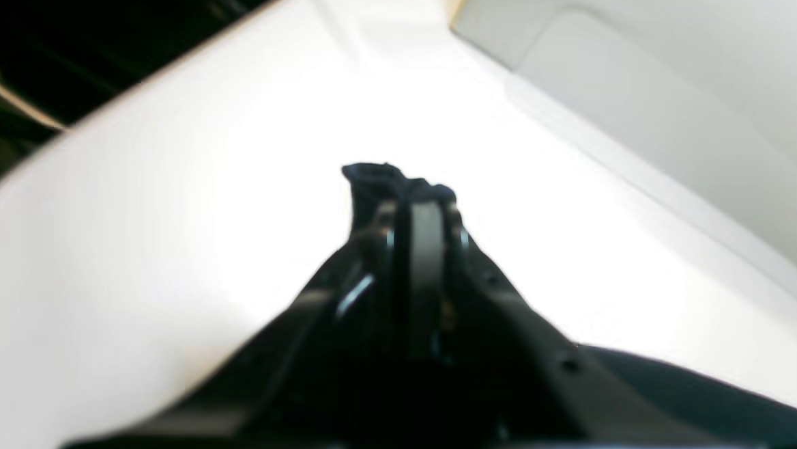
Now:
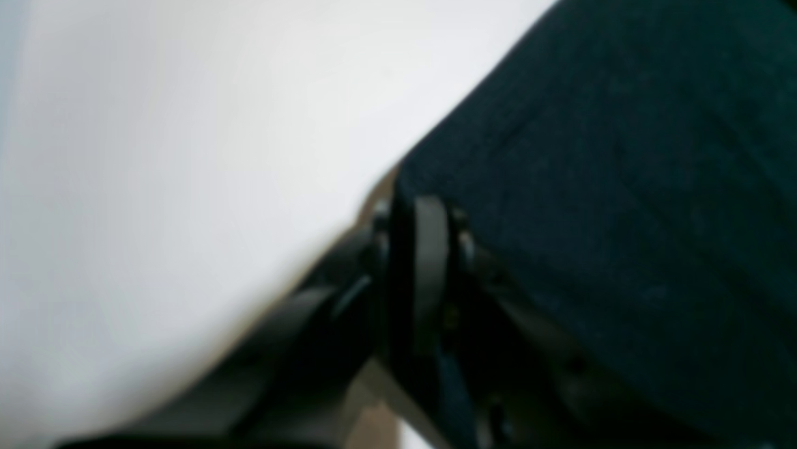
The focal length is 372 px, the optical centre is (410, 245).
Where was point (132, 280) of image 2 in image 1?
out of view
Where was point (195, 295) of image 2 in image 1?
out of view
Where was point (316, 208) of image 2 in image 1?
out of view
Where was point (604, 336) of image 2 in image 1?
out of view
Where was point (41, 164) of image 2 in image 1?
out of view
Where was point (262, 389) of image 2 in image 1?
on the gripper
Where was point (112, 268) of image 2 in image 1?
out of view
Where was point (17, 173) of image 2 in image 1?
out of view
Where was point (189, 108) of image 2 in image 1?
out of view
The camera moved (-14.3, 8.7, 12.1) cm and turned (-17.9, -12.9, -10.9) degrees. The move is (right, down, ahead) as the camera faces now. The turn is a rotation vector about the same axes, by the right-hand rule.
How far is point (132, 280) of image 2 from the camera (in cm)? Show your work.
Same point in image 1: out of view, so can't triangulate
Depth ≈ 10.9 cm
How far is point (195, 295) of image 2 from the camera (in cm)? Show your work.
Same point in image 1: out of view, so can't triangulate
Depth ≈ 11.2 cm
